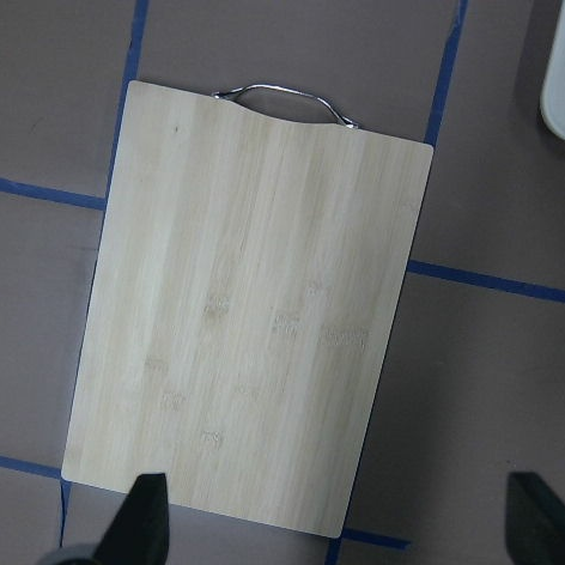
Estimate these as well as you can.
To line up on the board at (x=257, y=232), the camera view shows the gripper should go up.
From the hand's current position, the board at (x=257, y=232) is to the left.
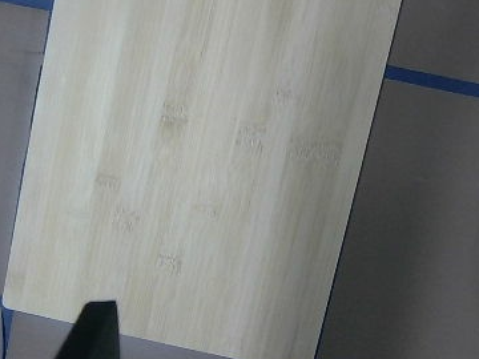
To line up on the board at (x=218, y=41), the camera view shows the gripper should go up.
From the hand's current position, the board at (x=218, y=41) is to the left.
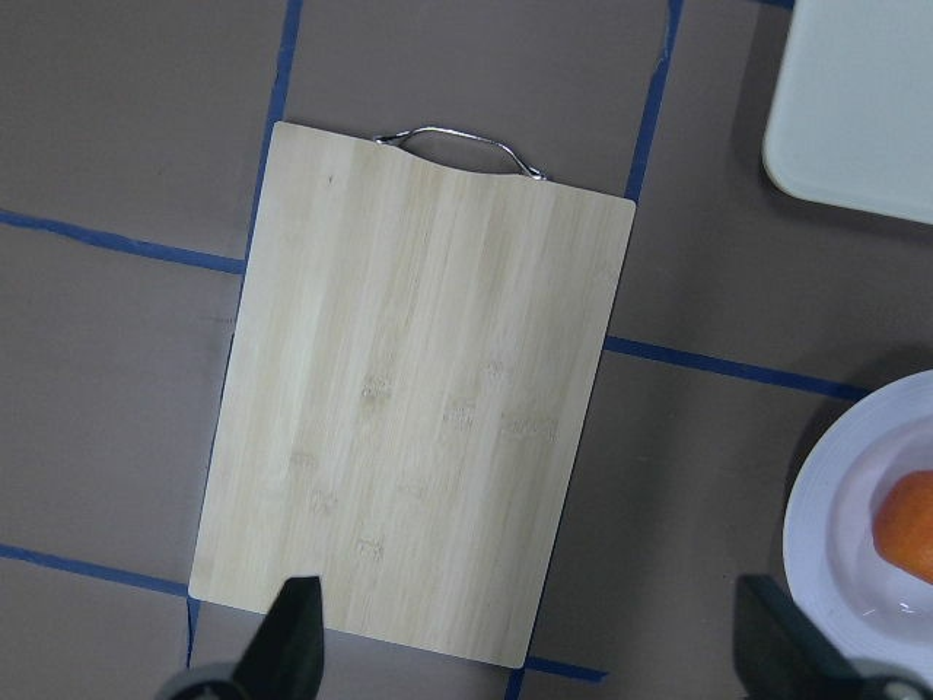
To line up on the plate at (x=869, y=605), the camera view shows the gripper should go down.
From the hand's current position, the orange at (x=901, y=531) is to the right.
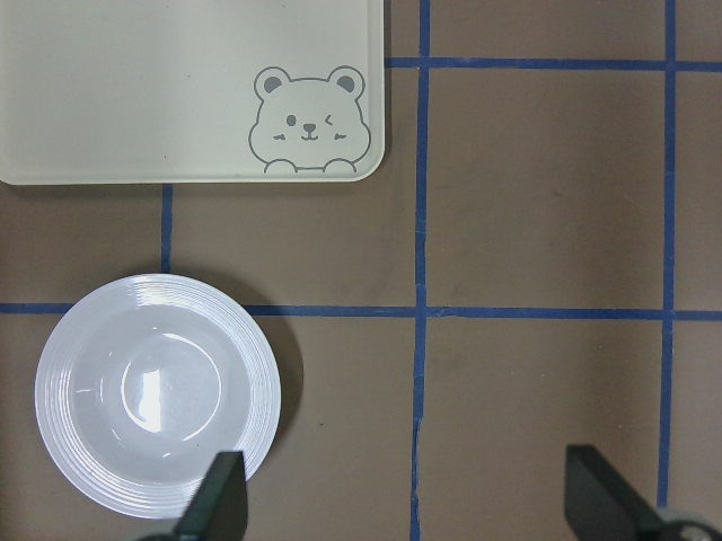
From the hand's current position, the white round plate at (x=156, y=380) is to the left.
